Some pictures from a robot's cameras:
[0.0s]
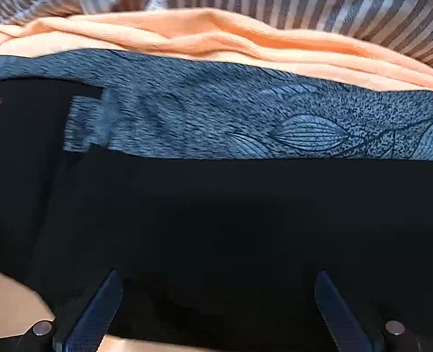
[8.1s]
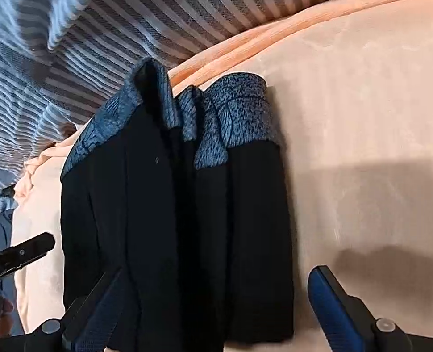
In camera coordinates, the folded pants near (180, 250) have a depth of 138 millimetres.
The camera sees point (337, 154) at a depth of 158 millimetres.
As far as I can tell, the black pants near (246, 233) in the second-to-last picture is 136 millimetres from the camera.
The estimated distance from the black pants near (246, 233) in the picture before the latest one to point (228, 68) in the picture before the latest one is 108 millimetres.
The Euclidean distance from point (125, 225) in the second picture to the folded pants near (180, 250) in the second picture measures 43 millimetres.
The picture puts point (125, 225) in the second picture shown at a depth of 160 millimetres.
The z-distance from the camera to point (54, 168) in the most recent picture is 398 millimetres.
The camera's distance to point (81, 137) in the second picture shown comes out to 223 millimetres.
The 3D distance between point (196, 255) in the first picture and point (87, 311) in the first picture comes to 68 millimetres.
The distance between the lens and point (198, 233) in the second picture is 146 millimetres.
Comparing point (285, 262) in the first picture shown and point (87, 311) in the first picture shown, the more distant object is point (285, 262) in the first picture shown.
